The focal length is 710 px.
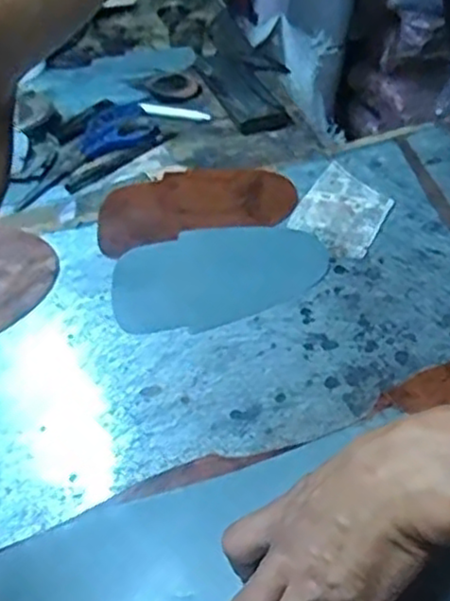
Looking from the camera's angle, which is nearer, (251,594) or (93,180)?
(251,594)

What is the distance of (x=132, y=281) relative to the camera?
566 millimetres

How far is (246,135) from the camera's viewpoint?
73.9 centimetres

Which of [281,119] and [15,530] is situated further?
[281,119]

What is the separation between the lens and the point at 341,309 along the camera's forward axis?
1.673 feet

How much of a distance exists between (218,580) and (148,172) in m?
0.430

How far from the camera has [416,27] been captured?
1.957 metres

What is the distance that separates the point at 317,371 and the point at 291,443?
0.060 meters

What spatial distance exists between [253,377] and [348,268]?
122mm

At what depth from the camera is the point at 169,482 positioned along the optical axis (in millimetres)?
429

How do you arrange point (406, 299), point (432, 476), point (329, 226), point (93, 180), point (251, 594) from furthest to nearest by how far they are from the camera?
1. point (93, 180)
2. point (329, 226)
3. point (406, 299)
4. point (251, 594)
5. point (432, 476)

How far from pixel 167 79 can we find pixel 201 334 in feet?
1.346

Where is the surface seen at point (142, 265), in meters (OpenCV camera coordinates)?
(-0.064, -0.026, 0.578)

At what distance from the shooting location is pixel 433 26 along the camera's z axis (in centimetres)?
190.8

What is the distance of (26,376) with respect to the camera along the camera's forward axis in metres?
0.506

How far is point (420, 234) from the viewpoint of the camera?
0.549 metres

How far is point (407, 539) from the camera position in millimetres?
280

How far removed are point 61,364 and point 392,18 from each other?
1792 millimetres

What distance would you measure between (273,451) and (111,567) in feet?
0.384

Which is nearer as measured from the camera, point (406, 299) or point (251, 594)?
point (251, 594)

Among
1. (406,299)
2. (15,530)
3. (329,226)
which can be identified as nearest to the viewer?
(15,530)

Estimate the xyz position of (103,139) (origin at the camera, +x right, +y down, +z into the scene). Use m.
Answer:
(-0.120, -0.160, 0.754)

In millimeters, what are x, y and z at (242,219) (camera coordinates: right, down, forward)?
(16, -66, 599)
